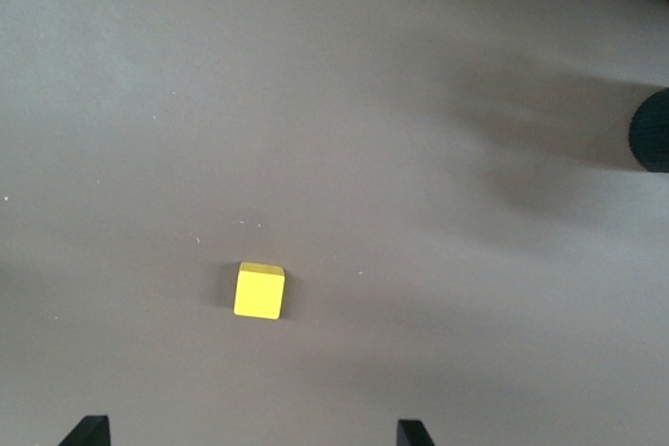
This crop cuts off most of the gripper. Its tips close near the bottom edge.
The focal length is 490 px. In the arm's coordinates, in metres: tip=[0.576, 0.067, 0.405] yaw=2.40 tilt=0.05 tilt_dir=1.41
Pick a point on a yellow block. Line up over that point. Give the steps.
Yellow block: at (260, 282)
Spot straight below the gripper: (268, 250)
Offset right in the image ≈ -0.009 m
Offset up in the image ≈ -0.027 m
Image right, in the arm's axes = (cos(yaw), sin(yaw)) = (cos(2.40), sin(2.40)) = (-0.737, 0.675)
Image up, in the arm's axes = (-sin(yaw), cos(yaw)) = (-0.675, -0.737)
Move = offset right × image right + offset up × image up = -0.009 × (-0.737, 0.675) + (-0.027) × (-0.675, -0.737) = (0.025, 0.014) m
Target = tip + move = (0.576, 0.067) + (0.025, 0.014) = (0.601, 0.081) m
Length of the move = √(0.025² + 0.014²) = 0.029 m
Lined up already (within 0.02 m)? 0.029 ≥ 0.02, so no
